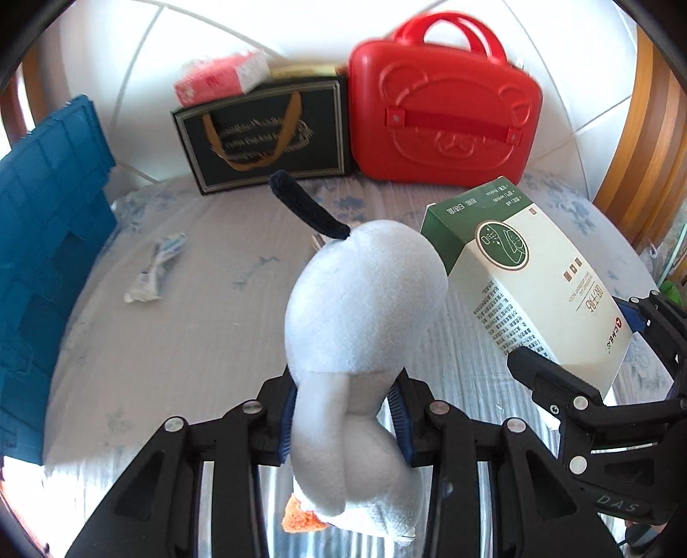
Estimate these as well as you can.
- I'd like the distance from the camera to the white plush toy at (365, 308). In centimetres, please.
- approx. 8.5 cm
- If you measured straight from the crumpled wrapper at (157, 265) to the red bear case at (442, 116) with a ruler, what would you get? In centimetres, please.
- approx. 43.6 cm
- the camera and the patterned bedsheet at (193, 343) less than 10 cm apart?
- nope
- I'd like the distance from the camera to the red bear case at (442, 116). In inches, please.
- approx. 11.2 in
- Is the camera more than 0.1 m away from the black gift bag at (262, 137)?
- yep
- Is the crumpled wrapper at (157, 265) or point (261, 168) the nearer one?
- the crumpled wrapper at (157, 265)
